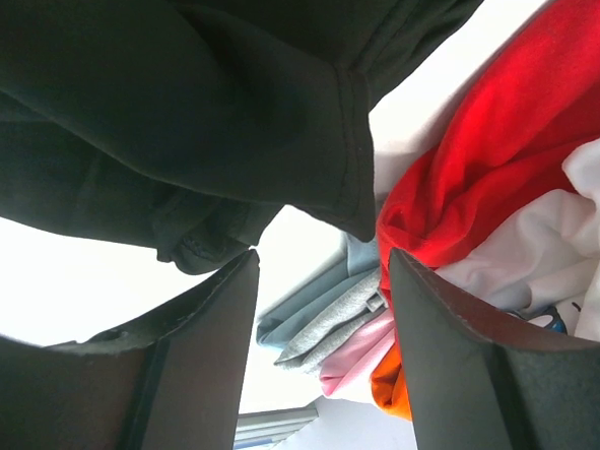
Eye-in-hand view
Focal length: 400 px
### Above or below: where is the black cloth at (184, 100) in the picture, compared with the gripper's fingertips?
above

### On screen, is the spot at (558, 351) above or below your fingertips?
below

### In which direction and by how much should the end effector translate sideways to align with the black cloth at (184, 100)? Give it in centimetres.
left by 3.3 centimetres

